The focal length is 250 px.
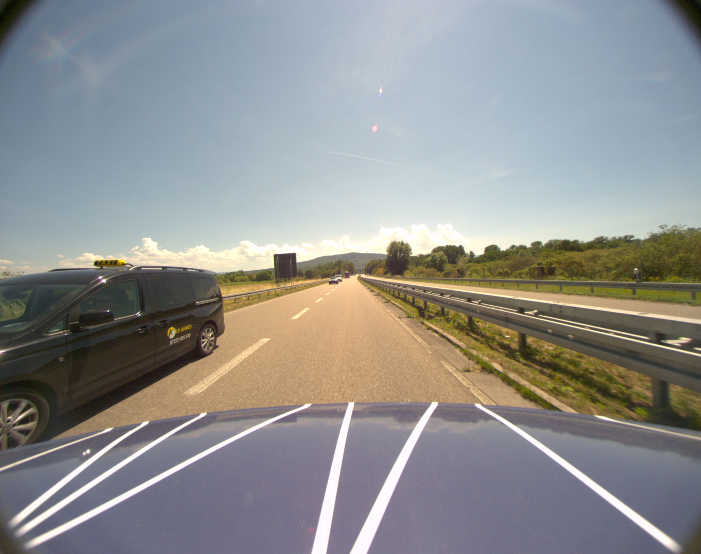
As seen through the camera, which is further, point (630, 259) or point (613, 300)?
point (630, 259)

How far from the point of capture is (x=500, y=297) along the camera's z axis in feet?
48.4

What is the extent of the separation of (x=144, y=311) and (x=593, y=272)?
40748mm

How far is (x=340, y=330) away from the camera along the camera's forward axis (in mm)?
7610

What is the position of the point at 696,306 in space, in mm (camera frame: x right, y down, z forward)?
(12502, 954, 8928)

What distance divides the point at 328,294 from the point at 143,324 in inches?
738

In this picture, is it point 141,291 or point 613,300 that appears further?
point 613,300

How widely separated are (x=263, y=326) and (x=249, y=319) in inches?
69.9

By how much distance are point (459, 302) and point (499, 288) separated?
52.2 ft

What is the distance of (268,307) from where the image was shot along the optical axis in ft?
45.8

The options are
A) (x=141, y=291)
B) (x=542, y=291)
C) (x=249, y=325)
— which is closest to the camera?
(x=141, y=291)

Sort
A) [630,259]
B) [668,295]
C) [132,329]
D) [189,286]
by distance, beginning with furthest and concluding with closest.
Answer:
[630,259] > [668,295] > [189,286] > [132,329]

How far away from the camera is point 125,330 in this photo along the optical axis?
3.21 m

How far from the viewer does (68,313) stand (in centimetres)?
383

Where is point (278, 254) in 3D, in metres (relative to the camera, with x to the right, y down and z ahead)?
(-10.59, -3.66, 35.54)

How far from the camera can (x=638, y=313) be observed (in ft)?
27.3

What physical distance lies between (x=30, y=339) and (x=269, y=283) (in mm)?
25715

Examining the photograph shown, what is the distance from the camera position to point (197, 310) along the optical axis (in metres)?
4.90

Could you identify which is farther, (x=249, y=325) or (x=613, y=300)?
(x=613, y=300)

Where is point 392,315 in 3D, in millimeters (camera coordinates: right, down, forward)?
(1618, 1426, 9850)

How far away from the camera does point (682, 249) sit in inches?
887

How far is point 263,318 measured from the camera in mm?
10438

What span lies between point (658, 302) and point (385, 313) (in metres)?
11.2
